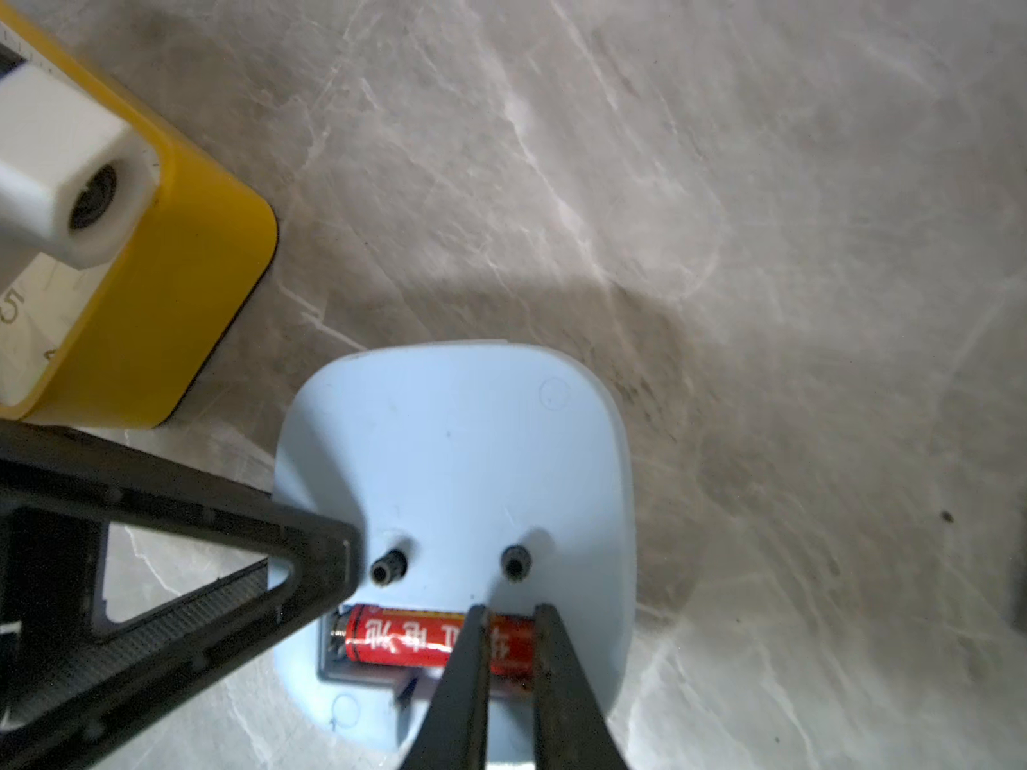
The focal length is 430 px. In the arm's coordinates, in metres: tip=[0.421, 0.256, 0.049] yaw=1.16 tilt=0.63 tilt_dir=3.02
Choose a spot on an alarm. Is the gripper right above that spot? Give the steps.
Alarm: at (460, 465)
Going straight down, the gripper lands at: (510, 630)
Offset right in the image: about -0.013 m
Offset up in the image: about 0.034 m
Image right, in the arm's axes = (cos(yaw), sin(yaw)) = (cos(1.16), sin(1.16)) = (0.399, 0.917)
Image up, in the arm's axes = (-sin(yaw), cos(yaw)) = (-0.917, 0.399)
Move = offset right * image right + offset up * image up = -0.013 * (0.399, 0.917) + 0.034 * (-0.917, 0.399) = (-0.036, 0.002) m
New position = tip + move = (0.421, 0.256) + (-0.036, 0.002) = (0.385, 0.258) m
Length of the move = sqrt((-0.036)^2 + 0.002^2) = 0.036 m
Lined up (within 0.02 m)? 0.036 >= 0.02, so no
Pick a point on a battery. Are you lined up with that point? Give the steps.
Battery: at (407, 645)
Going straight down, the gripper lands at: (510, 630)
Offset right in the image: about -0.024 m
Offset up in the image: about -0.005 m
Image right, in the arm's axes = (cos(yaw), sin(yaw)) = (cos(1.16), sin(1.16)) = (0.399, 0.917)
Image up, in the arm's axes = (-sin(yaw), cos(yaw)) = (-0.917, 0.399)
Move = offset right * image right + offset up * image up = -0.024 * (0.399, 0.917) + (-0.005) * (-0.917, 0.399) = (-0.005, -0.024) m
New position = tip + move = (0.421, 0.256) + (-0.005, -0.024) = (0.416, 0.232) m
Length of the move = sqrt((-0.005)^2 + (-0.024)^2) = 0.025 m
Lined up (within 0.02 m)? 0.025 >= 0.02, so no
